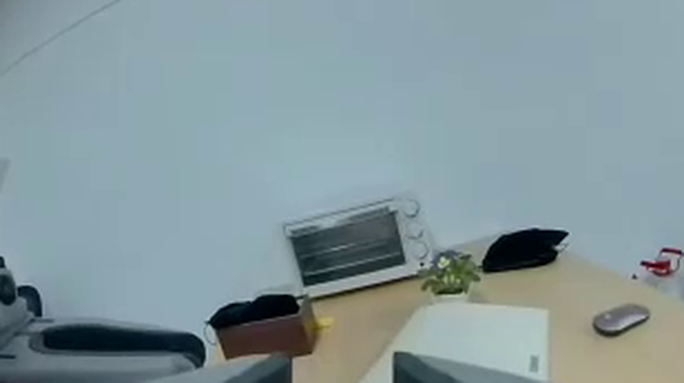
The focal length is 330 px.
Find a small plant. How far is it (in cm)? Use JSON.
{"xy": [454, 271], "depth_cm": 63.6}
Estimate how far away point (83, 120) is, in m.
1.241
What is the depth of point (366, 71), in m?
1.169
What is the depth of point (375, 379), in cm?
42.8
